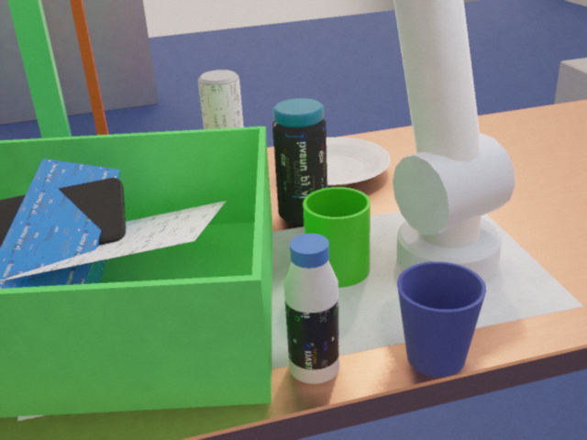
I'd like the distance from the camera to the jar seen at (298, 155). 74.0cm.
Please tell me the depth of the mug seen at (342, 230) as seen from the camera. 64.4cm.
quick check: the cup seen at (439, 329) or the spot at (369, 181) closer to cam? The cup seen at (439, 329).
